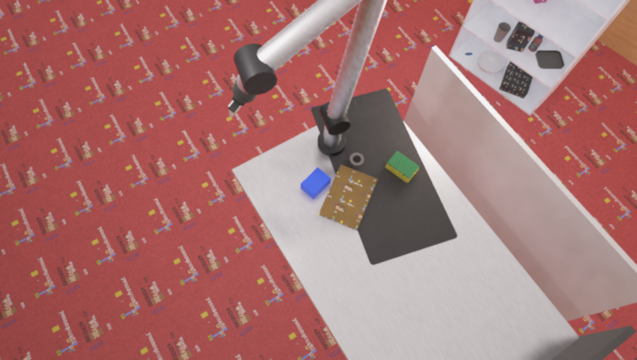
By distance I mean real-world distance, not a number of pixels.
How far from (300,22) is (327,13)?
6.6 cm

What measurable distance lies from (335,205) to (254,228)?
1026 mm

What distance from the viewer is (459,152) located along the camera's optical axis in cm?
202.8

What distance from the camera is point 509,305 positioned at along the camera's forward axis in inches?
60.34

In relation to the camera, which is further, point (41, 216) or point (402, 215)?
point (41, 216)

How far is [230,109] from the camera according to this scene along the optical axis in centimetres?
123.1

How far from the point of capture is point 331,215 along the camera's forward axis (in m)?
1.63

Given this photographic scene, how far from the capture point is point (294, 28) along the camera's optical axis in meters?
1.06

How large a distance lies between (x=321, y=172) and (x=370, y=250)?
1.072 feet

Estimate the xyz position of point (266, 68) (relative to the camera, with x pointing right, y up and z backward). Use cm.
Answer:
(-12.1, 26.0, -107.2)

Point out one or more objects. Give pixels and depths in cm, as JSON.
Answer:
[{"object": "book", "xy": [348, 197], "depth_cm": 166.3}, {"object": "box", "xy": [315, 183], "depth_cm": 164.8}, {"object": "sponge", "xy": [402, 166], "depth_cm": 169.0}]

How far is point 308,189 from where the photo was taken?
163.7 cm

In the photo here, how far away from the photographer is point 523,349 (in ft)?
4.84

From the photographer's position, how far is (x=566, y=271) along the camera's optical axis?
177.8 centimetres

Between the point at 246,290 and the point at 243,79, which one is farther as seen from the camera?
the point at 246,290

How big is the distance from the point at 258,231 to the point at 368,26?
160.6 cm

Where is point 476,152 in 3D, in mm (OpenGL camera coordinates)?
(657, 114, -1916)

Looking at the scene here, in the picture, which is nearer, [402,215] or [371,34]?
[371,34]
